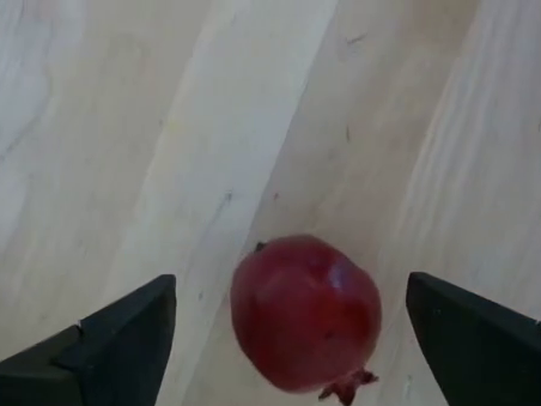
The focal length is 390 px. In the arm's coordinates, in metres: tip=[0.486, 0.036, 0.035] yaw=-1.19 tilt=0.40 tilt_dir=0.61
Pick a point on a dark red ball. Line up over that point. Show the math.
Dark red ball: pixel (305, 313)
Spot straight below the gripper: (290, 287)
Gap right in the image ≈ 0.004 m
Gap up in the image ≈ -0.006 m
Image right, in the arm's axes = (cos(yaw), sin(yaw)) = (cos(-1.19), sin(-1.19)) = (0.372, -0.928)
Image up, in the arm's axes = (-sin(yaw), cos(yaw)) = (0.928, 0.372)
Move = gap right × image right + gap up × image up = 0.004 × (0.372, -0.928) + (-0.006) × (0.928, 0.372) = (-0.004, -0.006) m
Goal = tip + move = (0.486, 0.036) + (-0.004, -0.006) = (0.482, 0.030) m
Length of the move = √((-0.004)² + (-0.006)²) = 0.007 m
Lined up to begin with (within 0.02 m)? 0.007 < 0.02, so yes
